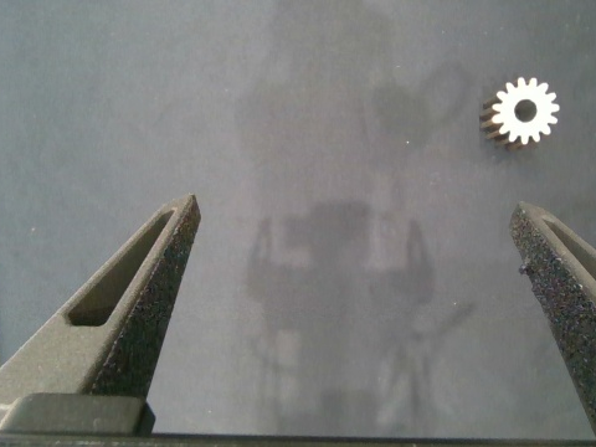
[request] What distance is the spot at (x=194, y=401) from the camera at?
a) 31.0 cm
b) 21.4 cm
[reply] a)
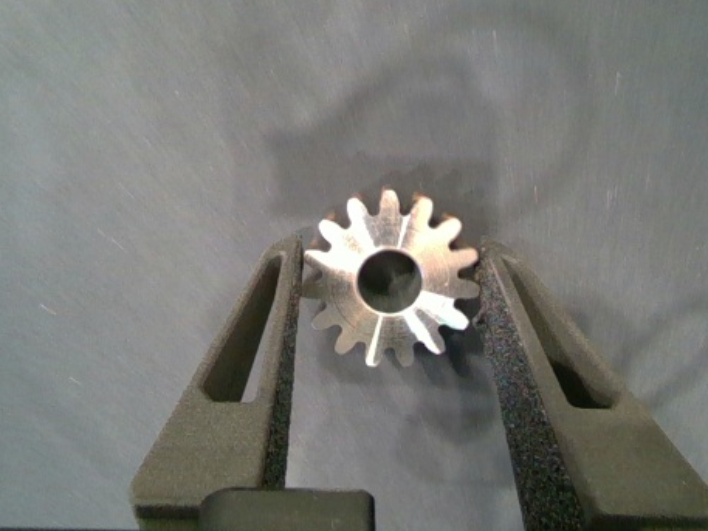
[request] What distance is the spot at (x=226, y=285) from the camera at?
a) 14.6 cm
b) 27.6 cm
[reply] a)
